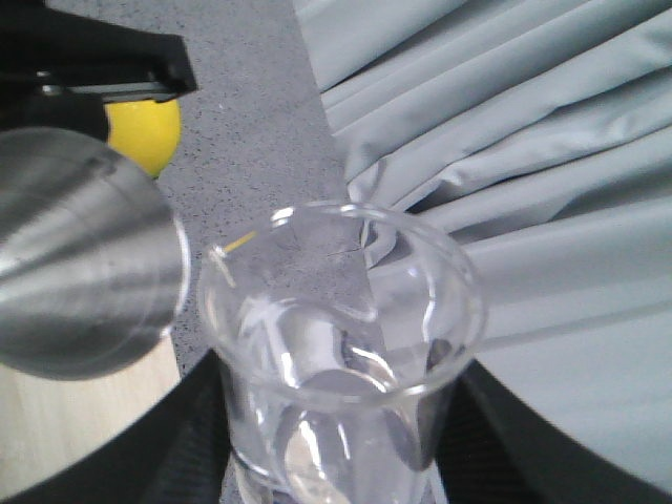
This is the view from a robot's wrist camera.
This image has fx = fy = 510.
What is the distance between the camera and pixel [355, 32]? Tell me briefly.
It's roughly 24.3 inches from the lens.
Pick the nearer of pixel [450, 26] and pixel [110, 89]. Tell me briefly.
Pixel [110, 89].
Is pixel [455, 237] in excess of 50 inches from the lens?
no
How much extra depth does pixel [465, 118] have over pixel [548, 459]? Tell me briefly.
Pixel [465, 118] sits 19.1 inches further back.
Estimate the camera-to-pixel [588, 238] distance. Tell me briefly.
19.8 inches from the camera.
